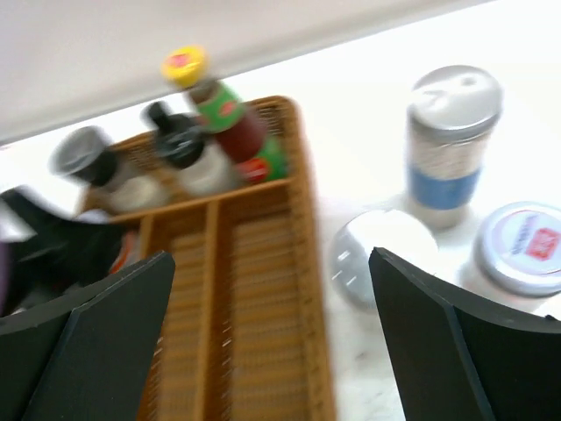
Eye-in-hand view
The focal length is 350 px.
Give the pixel coordinates of a sauce bottle.
=> column 230, row 118
